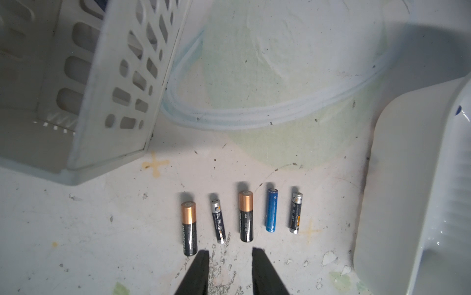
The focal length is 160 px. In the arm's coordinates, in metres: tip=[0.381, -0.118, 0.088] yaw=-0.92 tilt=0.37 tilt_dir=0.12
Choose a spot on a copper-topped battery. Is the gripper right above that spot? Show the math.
Copper-topped battery: at (246, 196)
Going straight down, the gripper lands at: (217, 196)
Gap right in the picture ≈ 0.027 m
Gap up in the picture ≈ 0.002 m
Picture right, in the arm's axes = (cos(yaw), sin(yaw)) = (cos(-0.92), sin(-0.92)) = (0.606, -0.796)
Picture up, in the arm's axes = (-sin(yaw), cos(yaw)) = (0.796, 0.606)
Move = gap right × picture right + gap up × picture up = 0.027 × (0.606, -0.796) + 0.002 × (0.796, 0.606) = (0.018, -0.020) m
New position = tip + move = (0.381, -0.118) + (0.018, -0.020) = (0.399, -0.138) m
Length of the move = √(0.018² + (-0.020)²) = 0.027 m
Lined up (within 0.02 m)? 0.027 ≥ 0.02, so no
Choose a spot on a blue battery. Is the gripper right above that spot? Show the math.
Blue battery: at (272, 192)
Going straight down, the gripper lands at: (217, 196)
Gap right in the picture ≈ 0.056 m
Gap up in the picture ≈ 0.003 m
Picture right, in the arm's axes = (cos(yaw), sin(yaw)) = (cos(-0.92), sin(-0.92)) = (0.606, -0.796)
Picture up, in the arm's axes = (-sin(yaw), cos(yaw)) = (0.796, 0.606)
Move = gap right × picture right + gap up × picture up = 0.056 × (0.606, -0.796) + 0.003 × (0.796, 0.606) = (0.036, -0.043) m
New position = tip + move = (0.381, -0.118) + (0.036, -0.043) = (0.417, -0.161) m
Length of the move = √(0.036² + (-0.043)²) = 0.056 m
Lined up (within 0.02 m)? 0.056 ≥ 0.02, so no
